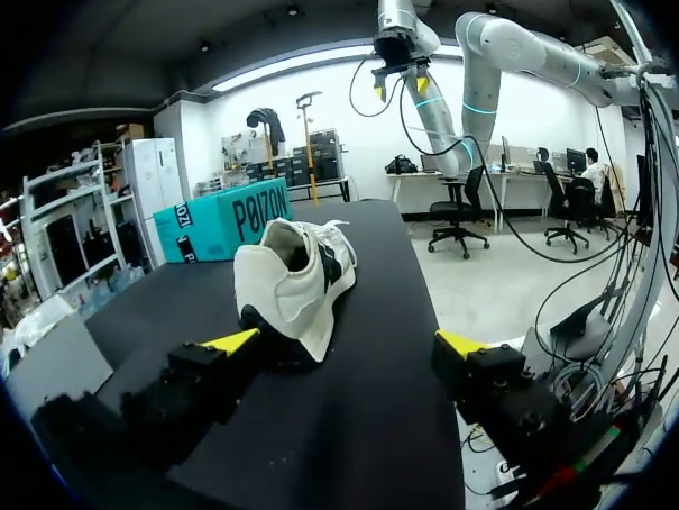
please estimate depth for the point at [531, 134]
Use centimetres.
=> around 229 centimetres
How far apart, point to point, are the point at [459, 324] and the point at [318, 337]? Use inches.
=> around 52 inches
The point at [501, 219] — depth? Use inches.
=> around 99 inches
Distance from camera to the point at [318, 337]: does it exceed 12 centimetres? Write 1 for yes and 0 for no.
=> 1
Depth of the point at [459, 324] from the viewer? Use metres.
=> around 1.27 metres
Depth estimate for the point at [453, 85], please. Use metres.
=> around 2.32 metres
